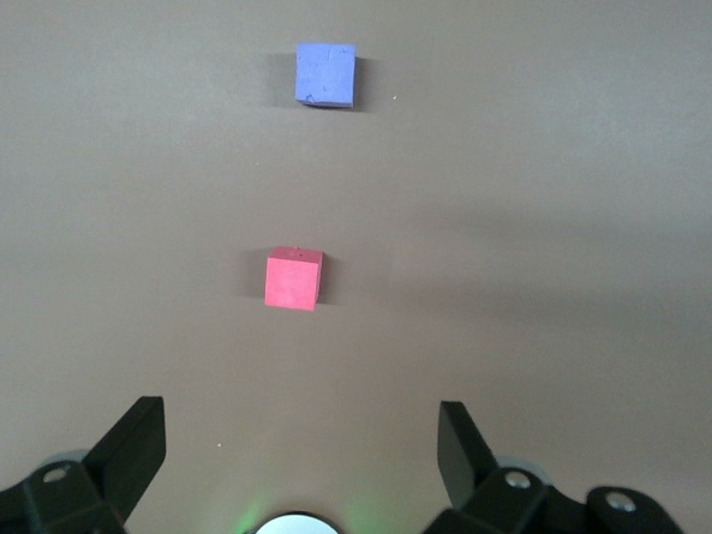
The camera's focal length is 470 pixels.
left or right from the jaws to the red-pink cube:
Left.
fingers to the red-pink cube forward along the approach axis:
38.0 cm.
